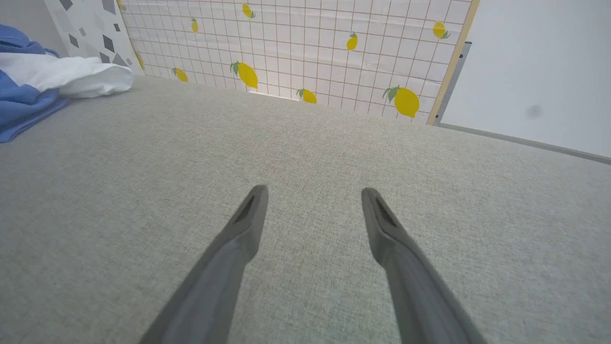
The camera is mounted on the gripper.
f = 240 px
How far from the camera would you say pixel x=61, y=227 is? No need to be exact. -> roughly 6 inches
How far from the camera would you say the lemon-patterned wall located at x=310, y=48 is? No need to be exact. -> roughly 30 inches
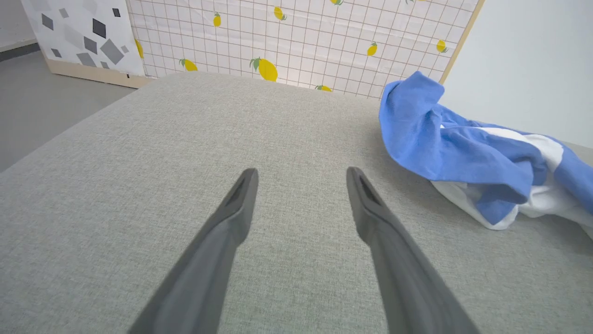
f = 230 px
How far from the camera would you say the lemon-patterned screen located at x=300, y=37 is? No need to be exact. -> roughly 32 inches
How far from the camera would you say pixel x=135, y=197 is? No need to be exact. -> roughly 8 inches
